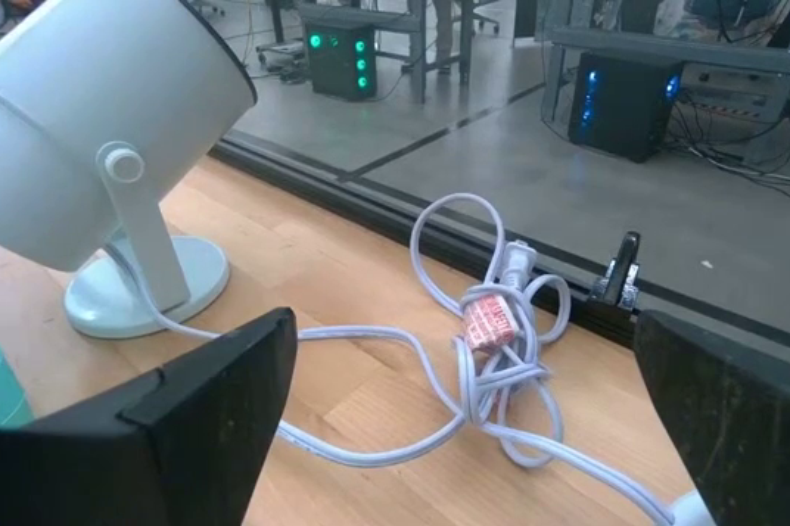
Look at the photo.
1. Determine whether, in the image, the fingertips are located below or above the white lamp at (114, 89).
Below.
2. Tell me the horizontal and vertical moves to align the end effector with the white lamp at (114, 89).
6.5 in left, then 2.2 in up.
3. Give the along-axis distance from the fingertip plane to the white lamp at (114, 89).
6.2 in.
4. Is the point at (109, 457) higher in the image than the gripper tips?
No.
